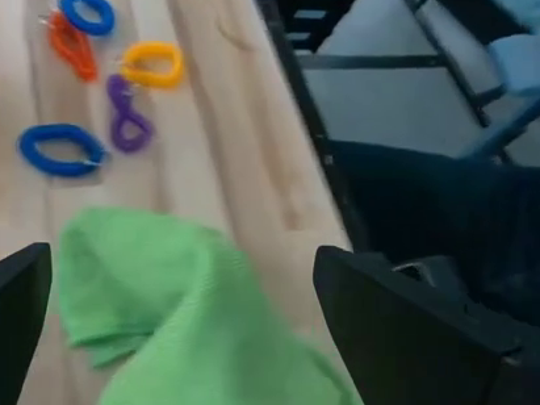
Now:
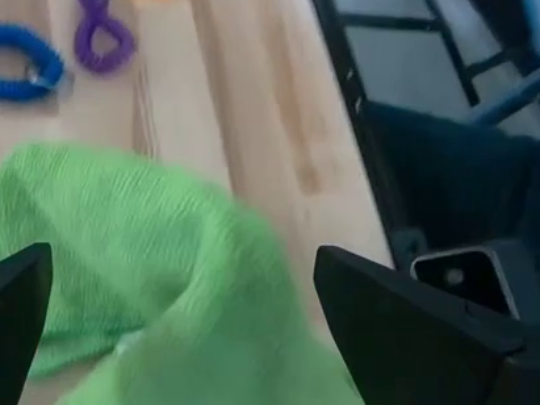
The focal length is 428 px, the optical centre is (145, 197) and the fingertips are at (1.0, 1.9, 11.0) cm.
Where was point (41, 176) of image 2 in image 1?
[94, 230]
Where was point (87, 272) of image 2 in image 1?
[129, 294]
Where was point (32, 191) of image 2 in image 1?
[89, 240]
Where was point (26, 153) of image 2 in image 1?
[84, 214]
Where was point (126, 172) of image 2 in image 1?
[150, 222]
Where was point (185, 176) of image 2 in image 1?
[188, 226]
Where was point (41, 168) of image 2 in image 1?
[94, 225]
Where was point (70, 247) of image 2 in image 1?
[116, 277]
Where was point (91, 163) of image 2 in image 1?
[126, 218]
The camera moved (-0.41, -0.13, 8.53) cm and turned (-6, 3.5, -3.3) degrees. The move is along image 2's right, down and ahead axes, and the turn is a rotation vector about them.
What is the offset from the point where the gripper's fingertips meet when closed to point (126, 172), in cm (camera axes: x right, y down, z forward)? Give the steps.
Same point in image 1: (150, 222)
Lens distortion: small
With the camera's turn undone = (150, 222) rotated by (6, -3.5, 3.3) degrees = (124, 177)
Disparity in y = 177 - 172 = 5 px, too small to triangulate
Depth by eye: about 14.1 cm
Right of the camera = (x - centre x) * depth / focal length = (126 - 145) * 14.1 / 428 = -0.6 cm
Down from the camera = (y - centre y) * depth / focal length = (172 - 197) * 14.1 / 428 = -0.8 cm
From the fingertips = (right, down, depth) - fingertips = (-0.6, -0.8, 14.1) - (1.0, 1.9, 11.0) = (-1.6, -2.7, 3.1) cm
Between the fingers? no
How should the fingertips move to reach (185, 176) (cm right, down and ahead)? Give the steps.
Same point in image 1: (188, 226)
Lens distortion: small
With the camera's turn undone = (188, 226) rotated by (6, -3.5, 3.3) degrees = (161, 183)
Disparity in x = 161 - 185 = -24 px
Pixels from centre = 161 - 145 = 16 px
Depth = (focal length * move right - pixels from centre * move ahead) / disparity = (428 * (-0.41) - 16 * 8.53) / (-24) = (-175.48 - 136.48) / (-24) = -311.96 / (-24) = 13.0 cm
Right of the camera = (x - centre x) * depth / focal length = (185 - 145) * 13.0 / 428 = 1.2 cm
Down from the camera = (y - centre y) * depth / focal length = (176 - 197) * 13.0 / 428 = -0.6 cm
From the fingertips = (right, down, depth) - fingertips = (1.2, -0.6, 13.0) - (1.0, 1.9, 11.0) = (0.2, -2.5, 2.0) cm
Between the fingers? no
